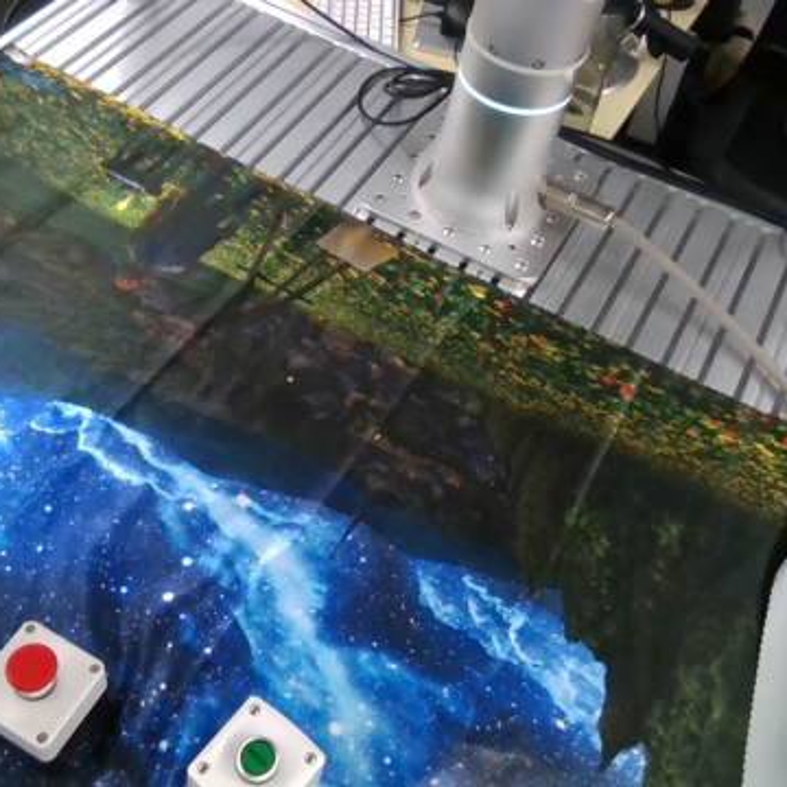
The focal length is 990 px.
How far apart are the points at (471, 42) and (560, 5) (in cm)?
11.2
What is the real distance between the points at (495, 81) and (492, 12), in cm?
7.0
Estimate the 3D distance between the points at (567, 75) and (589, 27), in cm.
5.2
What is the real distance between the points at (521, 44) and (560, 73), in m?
0.056
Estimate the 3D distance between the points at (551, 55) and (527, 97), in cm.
5.0
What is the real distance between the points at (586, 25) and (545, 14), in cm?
5.2
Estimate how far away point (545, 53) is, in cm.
96.5
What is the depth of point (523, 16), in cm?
94.1
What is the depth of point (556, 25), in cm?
94.1
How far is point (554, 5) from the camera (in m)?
0.925
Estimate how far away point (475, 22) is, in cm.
99.5
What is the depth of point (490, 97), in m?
1.019
